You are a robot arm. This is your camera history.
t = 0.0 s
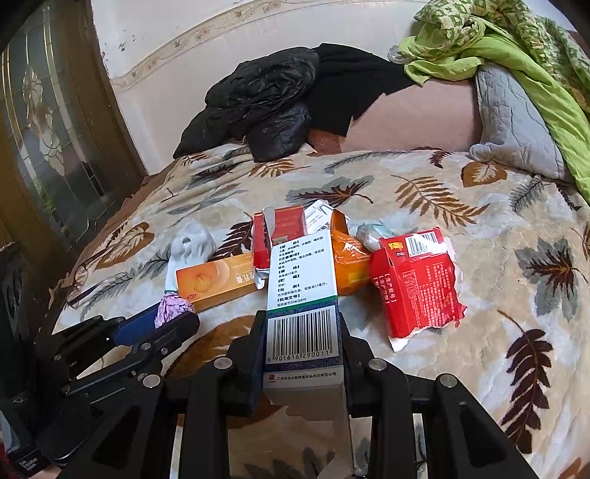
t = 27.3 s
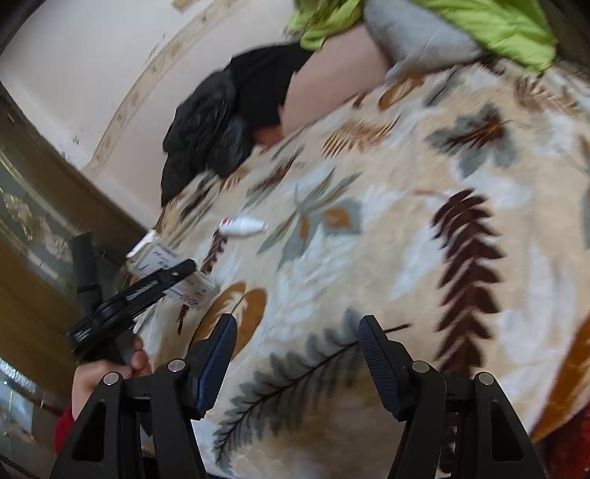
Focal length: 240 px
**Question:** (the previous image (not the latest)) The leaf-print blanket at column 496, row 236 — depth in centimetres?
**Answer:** 22.6 centimetres

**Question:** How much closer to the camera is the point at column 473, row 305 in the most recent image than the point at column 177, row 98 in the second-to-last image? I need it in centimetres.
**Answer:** 71.6 centimetres

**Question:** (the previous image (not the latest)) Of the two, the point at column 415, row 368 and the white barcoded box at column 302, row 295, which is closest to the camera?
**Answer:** the white barcoded box at column 302, row 295

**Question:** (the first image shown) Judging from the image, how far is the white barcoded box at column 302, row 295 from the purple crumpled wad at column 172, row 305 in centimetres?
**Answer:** 10.6 centimetres

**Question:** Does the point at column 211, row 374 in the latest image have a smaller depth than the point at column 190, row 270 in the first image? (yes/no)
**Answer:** yes

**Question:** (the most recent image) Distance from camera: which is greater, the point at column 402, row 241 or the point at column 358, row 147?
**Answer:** the point at column 358, row 147

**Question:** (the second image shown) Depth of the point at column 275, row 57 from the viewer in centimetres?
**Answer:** 57.5 centimetres

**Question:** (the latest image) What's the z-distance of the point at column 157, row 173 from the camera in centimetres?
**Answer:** 103.9 centimetres

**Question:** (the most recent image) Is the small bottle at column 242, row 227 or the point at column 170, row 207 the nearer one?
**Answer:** the small bottle at column 242, row 227

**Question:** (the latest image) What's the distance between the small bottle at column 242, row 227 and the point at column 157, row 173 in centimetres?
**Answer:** 95.3 centimetres

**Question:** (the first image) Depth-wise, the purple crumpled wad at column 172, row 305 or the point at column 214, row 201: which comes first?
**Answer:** the purple crumpled wad at column 172, row 305

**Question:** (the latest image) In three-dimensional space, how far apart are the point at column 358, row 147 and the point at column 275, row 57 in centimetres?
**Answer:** 50.2 centimetres

